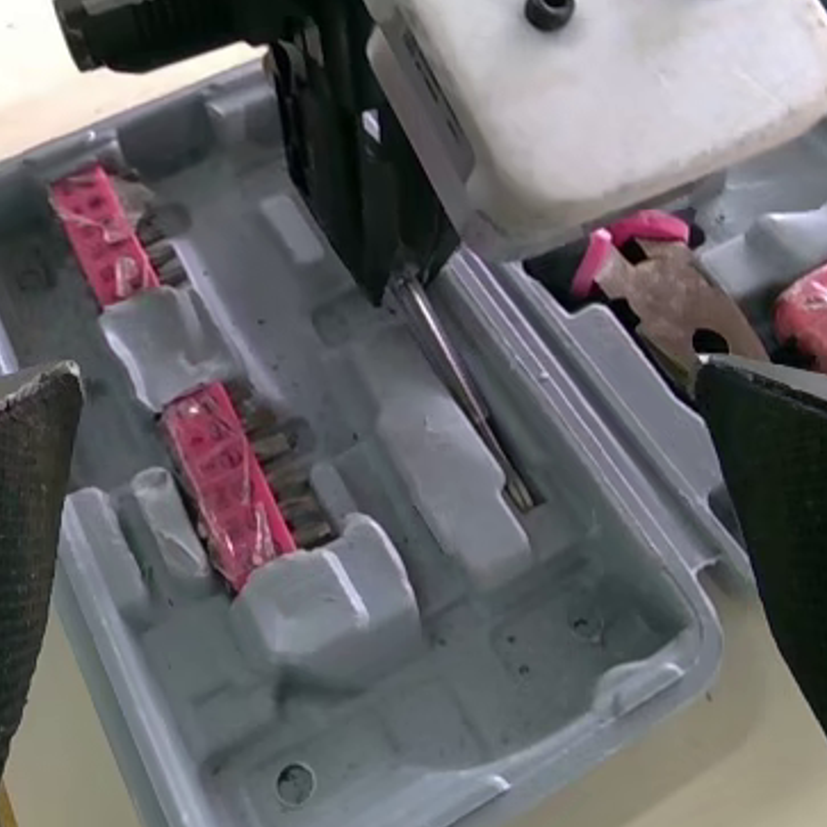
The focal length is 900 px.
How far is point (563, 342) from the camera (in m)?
0.213
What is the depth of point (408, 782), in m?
0.175
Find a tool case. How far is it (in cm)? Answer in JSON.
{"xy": [404, 682], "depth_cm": 18.8}
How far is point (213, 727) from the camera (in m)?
0.185
